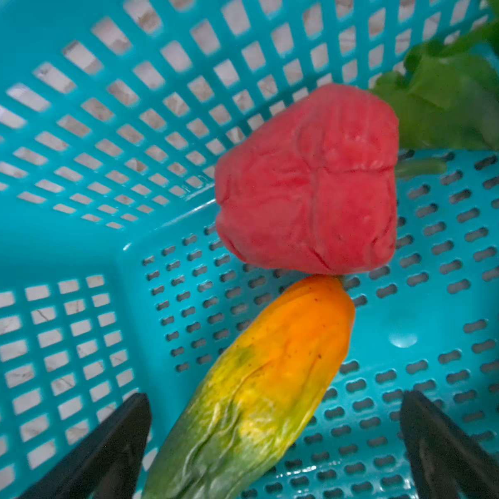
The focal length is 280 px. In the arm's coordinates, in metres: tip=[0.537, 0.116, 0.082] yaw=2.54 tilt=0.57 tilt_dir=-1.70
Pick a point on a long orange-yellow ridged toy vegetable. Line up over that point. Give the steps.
Long orange-yellow ridged toy vegetable: at (250, 409)
Going straight down, the gripper lands at: (279, 396)
Error right in the image ≈ -0.010 m
Error up in the image ≈ -0.005 m
Image right, in the arm's axes = (cos(yaw), sin(yaw)) = (cos(2.54), sin(2.54)) = (-0.824, 0.566)
Image up, in the arm's axes = (-sin(yaw), cos(yaw)) = (-0.566, -0.824)
Move = error right × image right + error up × image up = -0.010 × (-0.824, 0.566) + (-0.005) × (-0.566, -0.824) = (0.011, -0.002) m
Target = tip + move = (0.537, 0.116) + (0.011, -0.002) = (0.548, 0.114) m
Distance to move = √(0.011² + (-0.002)²) = 0.011 m
Lined up before moving (within 0.02 m)? 0.011 < 0.02, so yes
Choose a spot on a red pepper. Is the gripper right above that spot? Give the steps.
Red pepper: at (305, 182)
Going straight down, the gripper lands at: (279, 396)
Error right in the image ≈ 0.012 m
Error up in the image ≈ 0.070 m
Image right, in the arm's axes = (cos(yaw), sin(yaw)) = (cos(2.54), sin(2.54)) = (-0.824, 0.566)
Image up, in the arm's axes = (-sin(yaw), cos(yaw)) = (-0.566, -0.824)
Move = error right × image right + error up × image up = 0.012 × (-0.824, 0.566) + 0.070 × (-0.566, -0.824) = (-0.050, -0.051) m
Target = tip + move = (0.537, 0.116) + (-0.050, -0.051) = (0.487, 0.065) m
Distance to move = √((-0.050)² + (-0.051)²) = 0.071 m
Lined up (within 0.02 m)? 0.071 ≥ 0.02, so no
